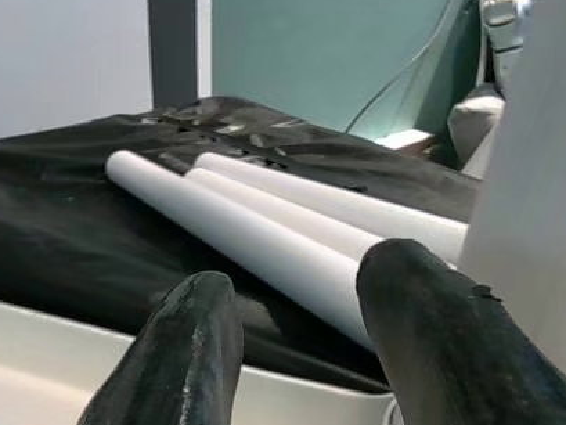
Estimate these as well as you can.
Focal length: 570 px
Pixel (202, 295) and pixel (42, 384) differ in depth, and the closer of them is pixel (202, 295).
The z-distance from the camera to pixel (212, 3) is 0.824 m.
Comparing how far pixel (94, 183) and pixel (215, 245) are from the camera, the nearer is pixel (215, 245).
Going straight from pixel (212, 3) to pixel (202, 295) covers 0.810 m.
By my estimate, pixel (237, 188) is 0.313 m from the camera.
The depth of pixel (226, 197) is 0.304 m.
